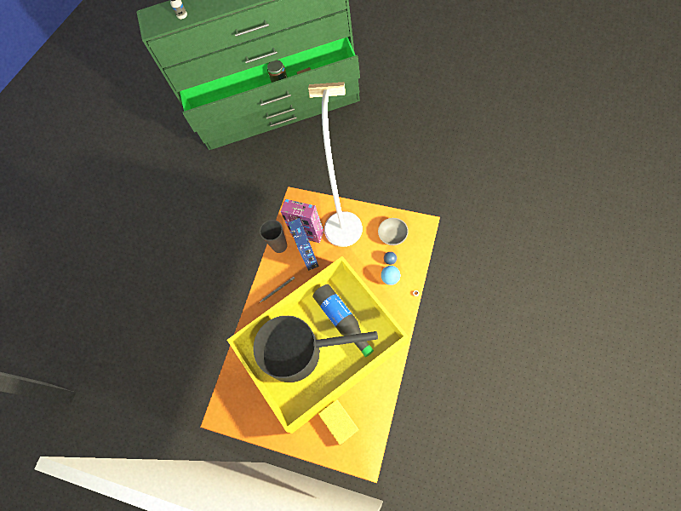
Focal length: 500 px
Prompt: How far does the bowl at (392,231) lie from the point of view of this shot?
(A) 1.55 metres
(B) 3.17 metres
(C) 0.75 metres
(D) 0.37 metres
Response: (A) 1.55 metres

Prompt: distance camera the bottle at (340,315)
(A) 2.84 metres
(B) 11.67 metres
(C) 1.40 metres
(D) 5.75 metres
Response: (C) 1.40 metres

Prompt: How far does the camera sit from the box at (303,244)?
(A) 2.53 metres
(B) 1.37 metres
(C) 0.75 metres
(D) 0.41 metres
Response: (B) 1.37 metres

